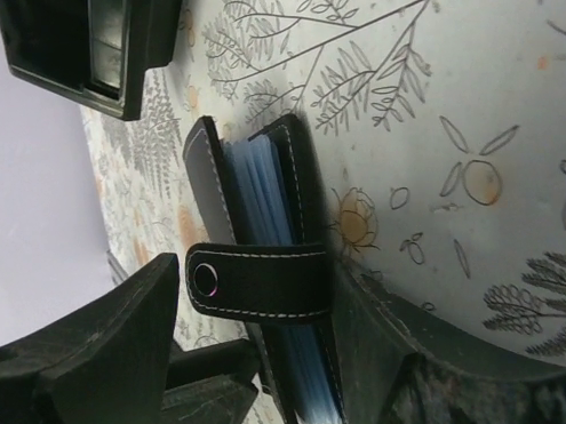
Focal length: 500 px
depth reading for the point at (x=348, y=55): 0.128 m
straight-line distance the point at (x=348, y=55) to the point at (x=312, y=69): 0.018 m
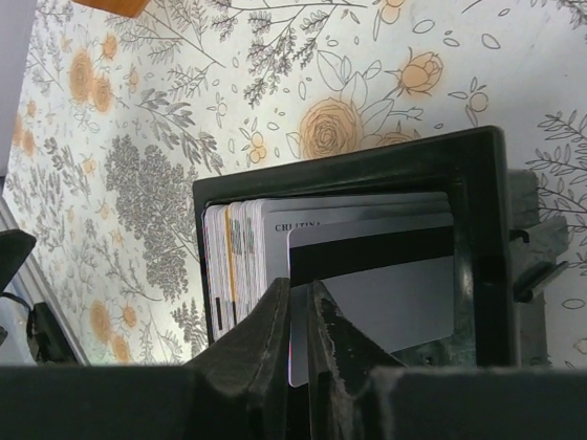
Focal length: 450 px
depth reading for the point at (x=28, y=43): 0.498 m
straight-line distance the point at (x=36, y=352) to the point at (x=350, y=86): 0.451 m
